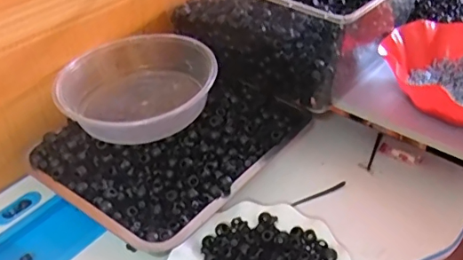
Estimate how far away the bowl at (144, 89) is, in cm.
59.4
